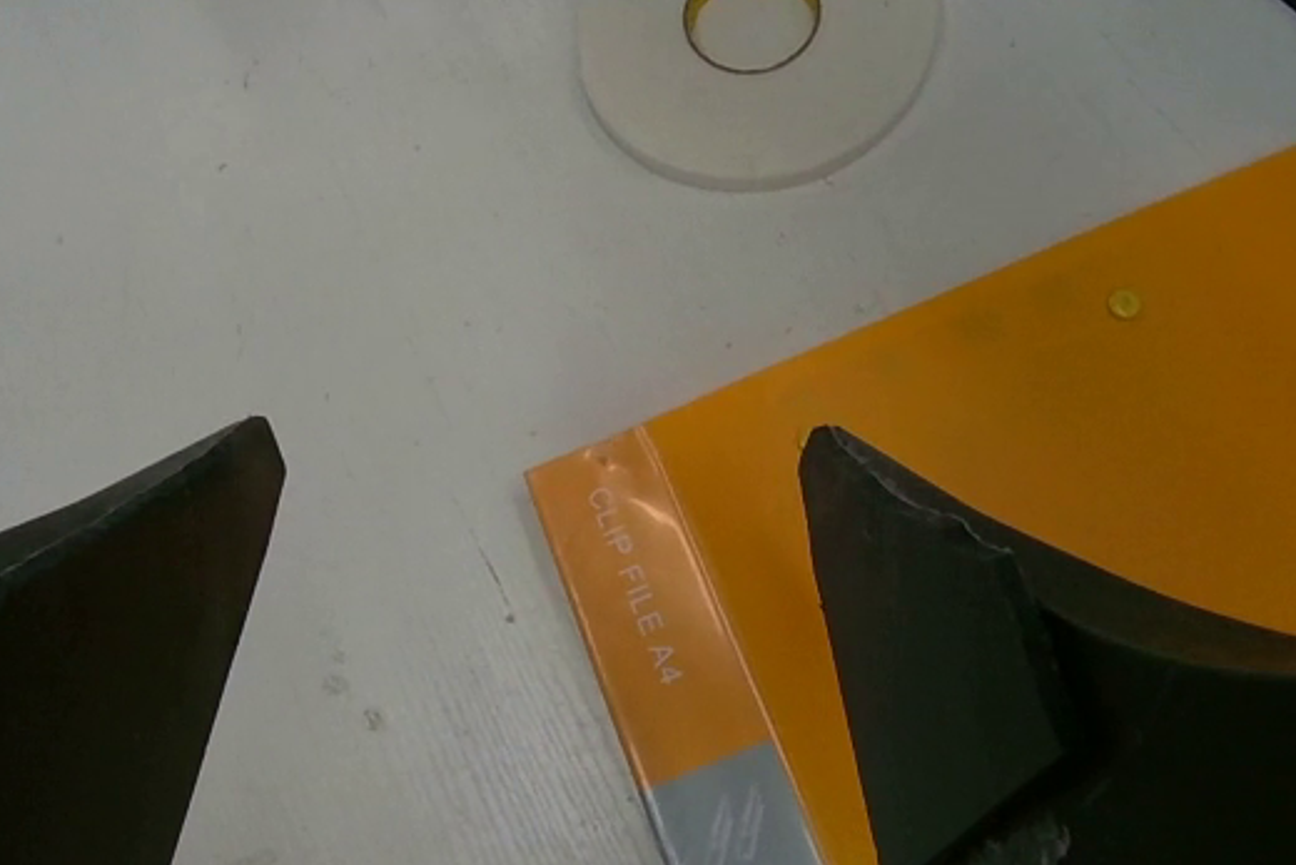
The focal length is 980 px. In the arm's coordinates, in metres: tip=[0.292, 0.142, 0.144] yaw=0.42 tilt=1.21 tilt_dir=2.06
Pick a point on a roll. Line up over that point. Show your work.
Roll: pixel (863, 41)
Going straight down, the gripper lands at: (641, 538)
Gap right in the picture ≈ 0.069 m
Gap up in the picture ≈ 0.148 m
Picture right, in the arm's axes = (cos(yaw), sin(yaw)) = (cos(0.42), sin(0.42)) = (0.913, 0.408)
Picture up, in the arm's axes = (-sin(yaw), cos(yaw)) = (-0.408, 0.913)
Move = gap right * picture right + gap up * picture up = 0.069 * (0.913, 0.408) + 0.148 * (-0.408, 0.913) = (0.003, 0.163) m
Goal = tip + move = (0.292, 0.142) + (0.003, 0.163) = (0.295, 0.305) m
Distance to move = sqrt(0.003^2 + 0.163^2) = 0.163 m
Lined up to begin with (within 0.02 m)? 0.163 >= 0.02, so no
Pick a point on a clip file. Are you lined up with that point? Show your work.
Clip file: pixel (1127, 452)
Going straight down, the gripper lands at: (641, 538)
Gap right in the picture ≈ 0.121 m
Gap up in the picture ≈ 0.019 m
Picture right, in the arm's axes = (cos(yaw), sin(yaw)) = (cos(0.42), sin(0.42)) = (0.913, 0.408)
Picture up, in the arm's axes = (-sin(yaw), cos(yaw)) = (-0.408, 0.913)
Move = gap right * picture right + gap up * picture up = 0.121 * (0.913, 0.408) + 0.019 * (-0.408, 0.913) = (0.103, 0.067) m
Goal = tip + move = (0.292, 0.142) + (0.103, 0.067) = (0.395, 0.209) m
Distance to move = sqrt(0.103^2 + 0.067^2) = 0.123 m
Lined up (within 0.02 m)? 0.123 >= 0.02, so no
